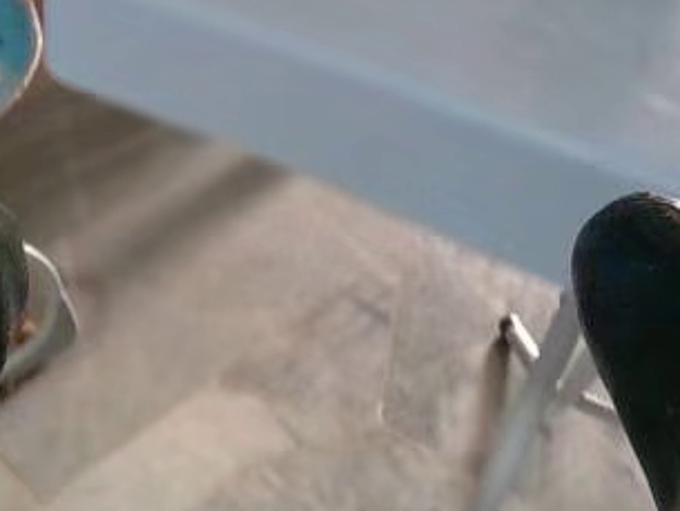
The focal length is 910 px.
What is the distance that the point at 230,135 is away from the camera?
0.257m

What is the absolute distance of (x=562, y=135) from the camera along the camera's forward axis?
0.217 meters

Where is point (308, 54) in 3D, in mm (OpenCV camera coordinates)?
(-8, -52, 234)

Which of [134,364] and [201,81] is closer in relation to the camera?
[201,81]

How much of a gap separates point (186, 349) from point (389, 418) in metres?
0.248

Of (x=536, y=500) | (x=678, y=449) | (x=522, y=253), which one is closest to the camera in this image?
(x=678, y=449)

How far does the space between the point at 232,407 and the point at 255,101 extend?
810mm

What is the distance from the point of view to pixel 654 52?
10.00 inches

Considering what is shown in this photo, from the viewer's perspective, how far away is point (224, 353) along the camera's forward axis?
1076 millimetres

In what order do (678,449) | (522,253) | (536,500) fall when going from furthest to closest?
(536,500) → (522,253) → (678,449)

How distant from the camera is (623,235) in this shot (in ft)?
0.323

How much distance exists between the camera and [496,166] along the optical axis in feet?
0.730

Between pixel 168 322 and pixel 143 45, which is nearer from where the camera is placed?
pixel 143 45

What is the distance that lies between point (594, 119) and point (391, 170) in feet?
0.166

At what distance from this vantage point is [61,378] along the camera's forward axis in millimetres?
1014

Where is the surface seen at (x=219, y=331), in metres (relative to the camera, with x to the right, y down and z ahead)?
(-0.147, 0.091, 1.097)

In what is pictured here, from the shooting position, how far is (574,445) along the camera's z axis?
106.0cm

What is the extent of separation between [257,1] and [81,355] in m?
0.859

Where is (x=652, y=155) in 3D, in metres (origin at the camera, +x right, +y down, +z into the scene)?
(0.071, -0.023, 0.215)

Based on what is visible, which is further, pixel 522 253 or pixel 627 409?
pixel 522 253

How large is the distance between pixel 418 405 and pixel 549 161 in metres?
0.870

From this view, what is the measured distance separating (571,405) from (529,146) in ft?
2.957

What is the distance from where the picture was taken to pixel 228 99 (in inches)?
9.86
